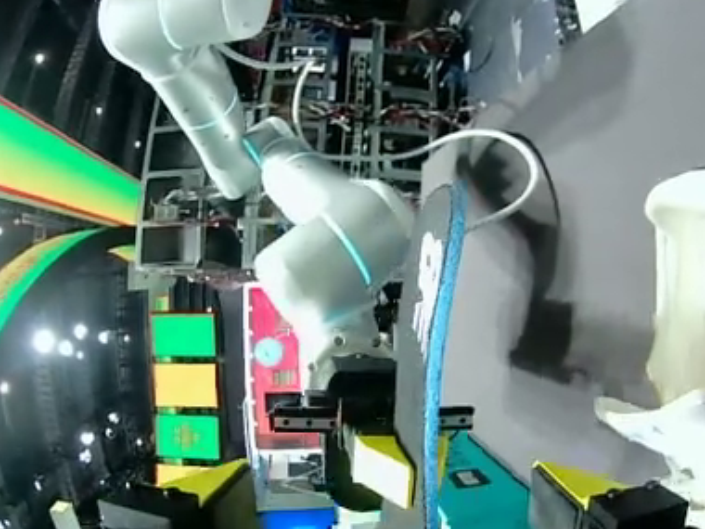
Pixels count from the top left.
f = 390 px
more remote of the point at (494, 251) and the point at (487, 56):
the point at (487, 56)
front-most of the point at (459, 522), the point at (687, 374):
the point at (687, 374)
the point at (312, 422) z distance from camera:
0.237m
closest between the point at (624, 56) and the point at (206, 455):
the point at (624, 56)
